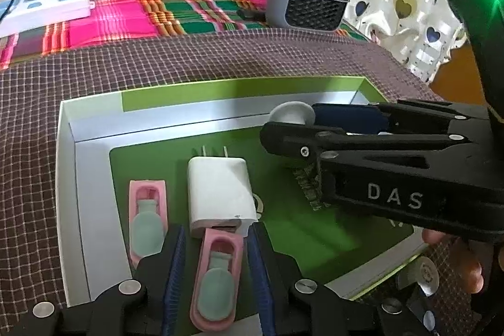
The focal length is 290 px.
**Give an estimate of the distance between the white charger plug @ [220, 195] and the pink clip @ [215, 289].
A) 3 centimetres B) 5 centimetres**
B) 5 centimetres

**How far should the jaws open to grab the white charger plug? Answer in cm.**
3 centimetres

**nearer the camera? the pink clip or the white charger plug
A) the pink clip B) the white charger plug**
A) the pink clip

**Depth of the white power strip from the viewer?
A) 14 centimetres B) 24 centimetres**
B) 24 centimetres

